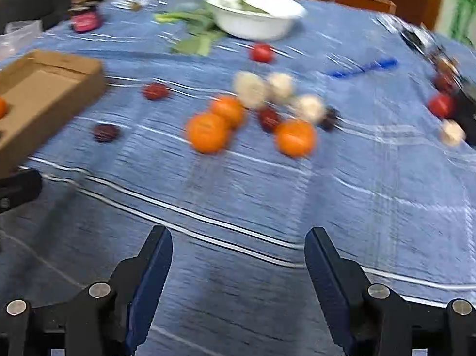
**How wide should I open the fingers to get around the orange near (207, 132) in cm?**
3.7 cm

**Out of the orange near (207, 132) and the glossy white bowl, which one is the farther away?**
The glossy white bowl

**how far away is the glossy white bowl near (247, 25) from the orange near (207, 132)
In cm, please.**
22.4 cm

